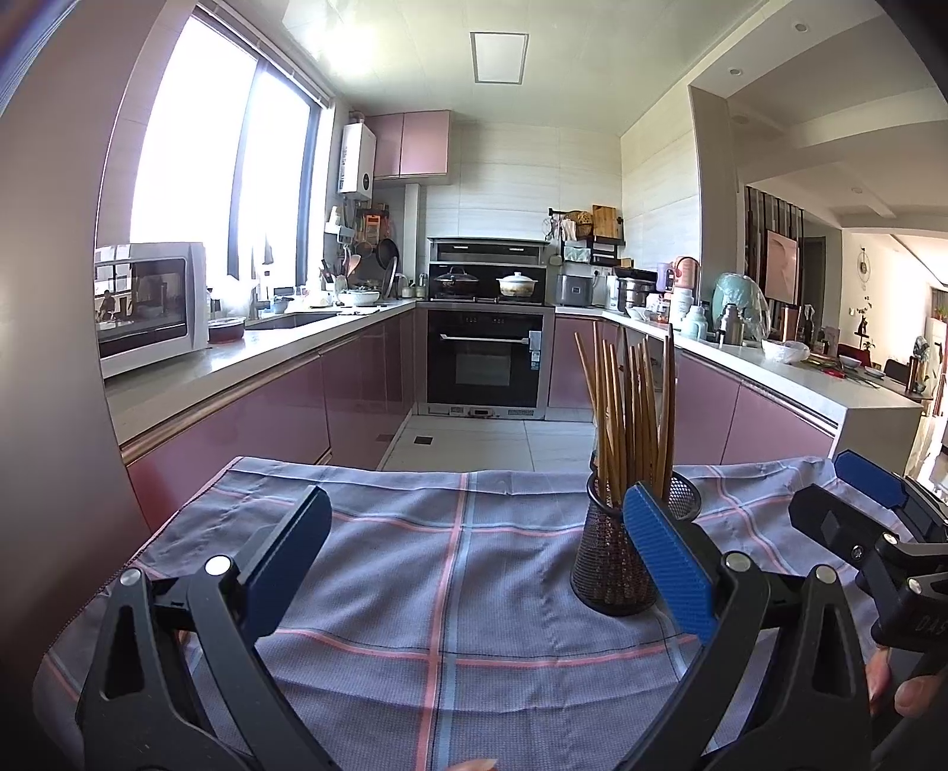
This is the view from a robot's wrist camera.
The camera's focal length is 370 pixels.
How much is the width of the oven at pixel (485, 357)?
approx. 86 cm
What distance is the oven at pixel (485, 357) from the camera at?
approx. 243 cm
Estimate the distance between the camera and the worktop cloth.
approx. 21 cm
